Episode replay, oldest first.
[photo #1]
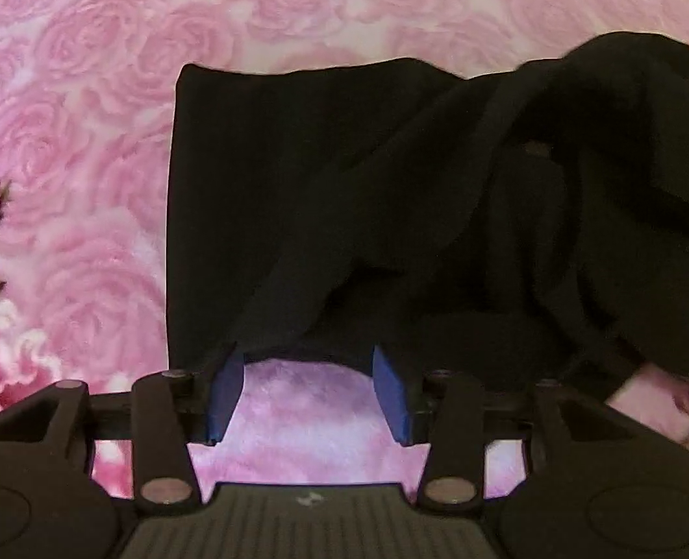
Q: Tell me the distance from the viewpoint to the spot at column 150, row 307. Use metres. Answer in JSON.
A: {"estimate_m": 0.283}
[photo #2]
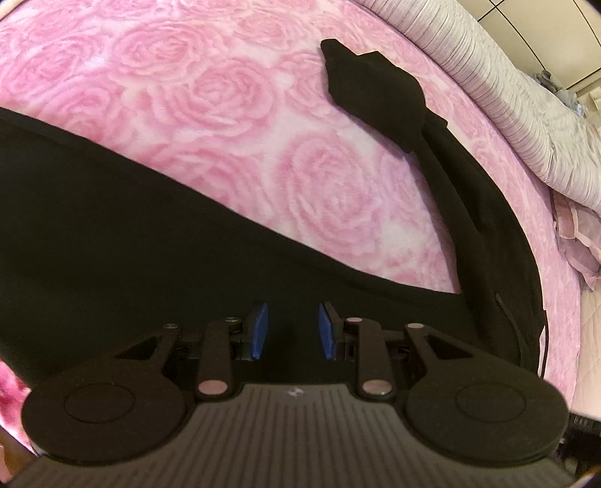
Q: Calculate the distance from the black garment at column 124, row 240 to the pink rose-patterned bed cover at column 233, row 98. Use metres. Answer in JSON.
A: {"estimate_m": 0.168}
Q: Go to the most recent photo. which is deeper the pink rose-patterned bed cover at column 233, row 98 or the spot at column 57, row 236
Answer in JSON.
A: {"estimate": "pink rose-patterned bed cover at column 233, row 98"}
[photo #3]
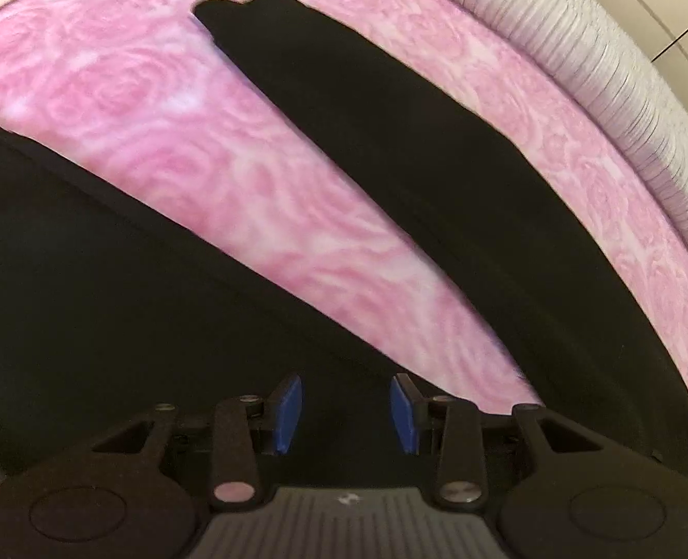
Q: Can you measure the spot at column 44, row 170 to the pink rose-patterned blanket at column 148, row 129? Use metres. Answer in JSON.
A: {"estimate_m": 0.076}
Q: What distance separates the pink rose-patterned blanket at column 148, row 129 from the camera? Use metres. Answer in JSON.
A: {"estimate_m": 0.219}
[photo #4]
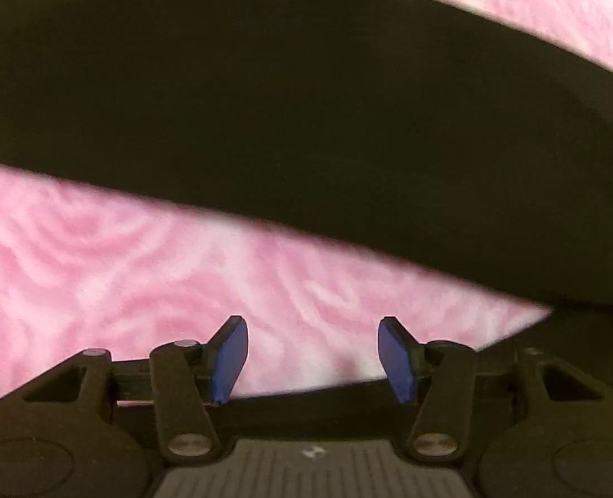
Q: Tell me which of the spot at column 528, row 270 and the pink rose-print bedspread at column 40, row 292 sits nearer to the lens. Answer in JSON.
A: {"estimate": "pink rose-print bedspread at column 40, row 292"}
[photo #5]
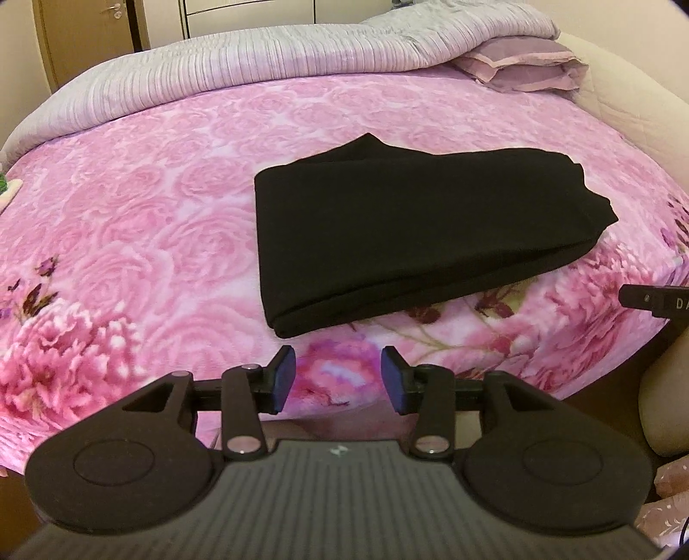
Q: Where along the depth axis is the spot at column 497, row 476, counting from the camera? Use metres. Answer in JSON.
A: {"estimate_m": 0.048}
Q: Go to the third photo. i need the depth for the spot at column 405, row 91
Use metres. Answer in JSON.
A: {"estimate_m": 0.324}
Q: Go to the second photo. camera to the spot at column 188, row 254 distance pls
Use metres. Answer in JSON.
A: {"estimate_m": 0.183}
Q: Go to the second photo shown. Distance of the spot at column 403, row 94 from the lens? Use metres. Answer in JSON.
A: {"estimate_m": 0.299}
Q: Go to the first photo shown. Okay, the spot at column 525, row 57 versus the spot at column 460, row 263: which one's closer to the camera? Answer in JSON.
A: {"estimate": "spot at column 460, row 263"}
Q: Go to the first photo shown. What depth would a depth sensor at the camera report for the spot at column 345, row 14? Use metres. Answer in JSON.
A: {"estimate_m": 0.386}
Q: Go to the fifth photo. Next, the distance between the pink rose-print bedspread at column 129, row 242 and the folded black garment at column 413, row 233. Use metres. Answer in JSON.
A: {"estimate_m": 0.321}
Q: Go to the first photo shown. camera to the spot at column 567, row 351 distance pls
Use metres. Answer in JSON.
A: {"estimate_m": 0.285}
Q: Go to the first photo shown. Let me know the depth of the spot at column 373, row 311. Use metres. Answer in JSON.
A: {"estimate_m": 0.277}
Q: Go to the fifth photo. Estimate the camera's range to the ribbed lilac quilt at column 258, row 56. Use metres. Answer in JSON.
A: {"estimate_m": 0.700}
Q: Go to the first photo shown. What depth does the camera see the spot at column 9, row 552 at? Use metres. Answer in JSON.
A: {"estimate_m": 0.042}
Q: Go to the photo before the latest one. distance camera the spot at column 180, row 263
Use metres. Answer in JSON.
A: {"estimate_m": 0.204}
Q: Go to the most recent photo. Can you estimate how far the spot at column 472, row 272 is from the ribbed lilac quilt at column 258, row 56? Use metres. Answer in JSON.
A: {"estimate_m": 0.812}
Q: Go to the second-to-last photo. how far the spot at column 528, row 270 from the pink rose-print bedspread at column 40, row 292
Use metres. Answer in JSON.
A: {"estimate_m": 0.278}
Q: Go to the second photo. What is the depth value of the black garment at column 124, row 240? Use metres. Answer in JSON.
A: {"estimate_m": 0.165}
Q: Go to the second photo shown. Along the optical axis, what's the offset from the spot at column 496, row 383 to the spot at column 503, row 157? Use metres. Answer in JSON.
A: {"estimate_m": 0.463}
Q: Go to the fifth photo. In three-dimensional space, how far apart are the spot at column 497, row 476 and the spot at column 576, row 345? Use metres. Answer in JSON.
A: {"estimate_m": 0.378}
